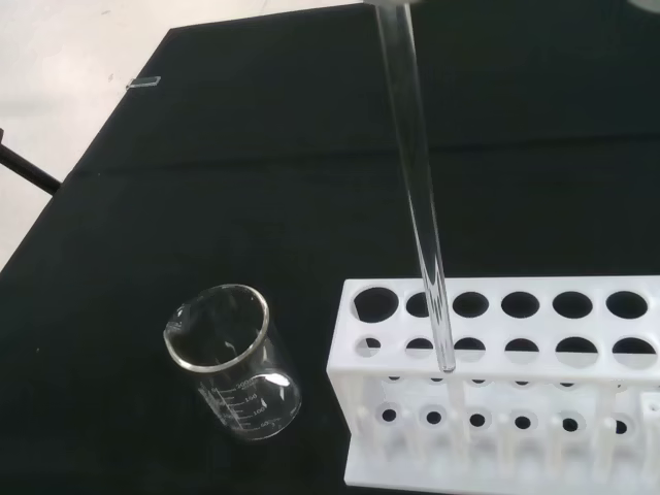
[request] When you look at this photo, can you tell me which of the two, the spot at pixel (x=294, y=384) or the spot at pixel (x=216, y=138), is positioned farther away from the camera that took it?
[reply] the spot at pixel (x=216, y=138)
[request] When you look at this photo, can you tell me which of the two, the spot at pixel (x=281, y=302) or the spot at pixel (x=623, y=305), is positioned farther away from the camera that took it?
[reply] the spot at pixel (x=281, y=302)
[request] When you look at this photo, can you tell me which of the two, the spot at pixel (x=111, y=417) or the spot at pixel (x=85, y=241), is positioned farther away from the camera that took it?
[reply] the spot at pixel (x=85, y=241)
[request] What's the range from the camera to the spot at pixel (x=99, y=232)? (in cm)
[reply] 65.3cm
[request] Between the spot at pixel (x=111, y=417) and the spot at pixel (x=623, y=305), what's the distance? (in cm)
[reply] 37.2cm
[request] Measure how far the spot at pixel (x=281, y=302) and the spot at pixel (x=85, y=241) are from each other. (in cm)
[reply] 24.4cm
